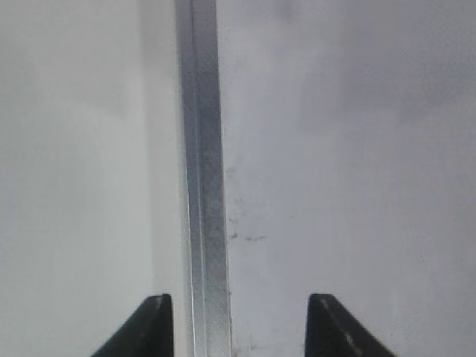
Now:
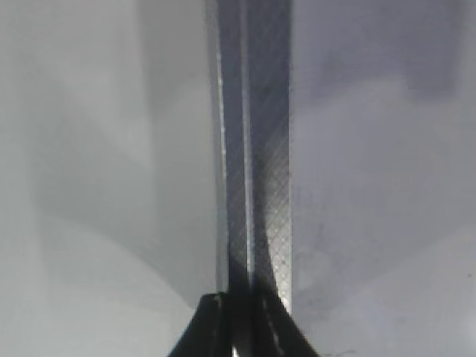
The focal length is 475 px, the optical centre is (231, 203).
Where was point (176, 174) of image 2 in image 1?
[158, 113]
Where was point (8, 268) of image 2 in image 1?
[62, 160]
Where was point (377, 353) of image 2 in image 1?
[276, 231]
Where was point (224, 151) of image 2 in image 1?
[183, 99]
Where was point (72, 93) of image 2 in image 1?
[107, 67]
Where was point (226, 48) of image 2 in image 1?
[185, 47]
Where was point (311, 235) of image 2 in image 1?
[231, 149]
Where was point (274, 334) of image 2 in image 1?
on the gripper
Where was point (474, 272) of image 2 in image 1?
[330, 181]
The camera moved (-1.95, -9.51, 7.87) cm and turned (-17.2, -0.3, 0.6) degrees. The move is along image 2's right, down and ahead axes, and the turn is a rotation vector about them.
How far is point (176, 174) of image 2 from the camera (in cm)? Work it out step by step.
Match in image 1: (158, 113)
Lens distortion: small
Corrected for the turn = (158, 113) rotated by (17.2, 0.3, -0.6) degrees = (151, -48)
Shift in y = -48 − 174 = -222 px
Pixels from centre = -48 − 203 = -251 px
Depth = (focal length × move down − pixels from centre × move ahead) / shift = (475 × (-9.51) − (-251) × 7.87) / (-222) = (-4517.25 − (-1975.37)) / (-222) = -2541.88 / (-222) = 11.4 cm
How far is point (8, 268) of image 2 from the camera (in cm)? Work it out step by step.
Match in image 1: (62, 160)
Lens distortion: small
Corrected for the turn = (62, 160) rotated by (17.2, 0.3, -0.6) degrees = (51, 10)
Shift in y = 10 − 268 = -258 px
Pixels from centre = 10 − 203 = -193 px
Depth = (focal length × move down − pixels from centre × move ahead) / shift = (475 × (-9.51) − (-193) × 7.87) / (-258) = (-4517.25 − (-1518.91)) / (-258) = -2998.34 / (-258) = 11.6 cm
